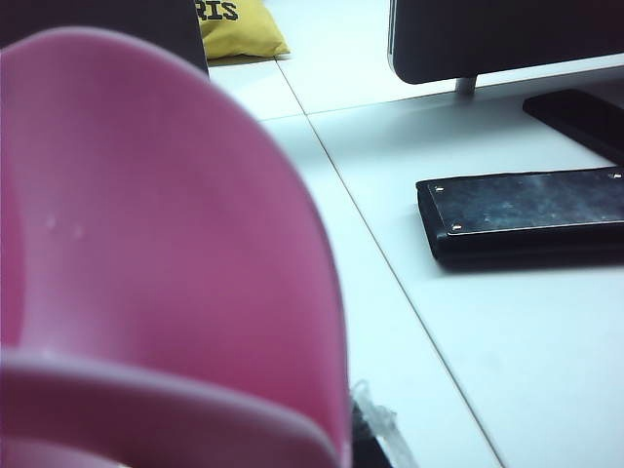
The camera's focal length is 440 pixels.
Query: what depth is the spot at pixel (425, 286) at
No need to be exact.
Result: 31 cm.
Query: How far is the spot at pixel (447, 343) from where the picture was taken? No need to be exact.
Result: 27 cm.
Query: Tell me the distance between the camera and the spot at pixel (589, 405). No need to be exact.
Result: 24 cm.
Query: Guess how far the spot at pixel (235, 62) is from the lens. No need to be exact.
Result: 67 cm.
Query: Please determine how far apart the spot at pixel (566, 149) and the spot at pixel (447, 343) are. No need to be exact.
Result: 28 cm.
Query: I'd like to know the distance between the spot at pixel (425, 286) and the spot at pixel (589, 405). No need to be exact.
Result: 11 cm.
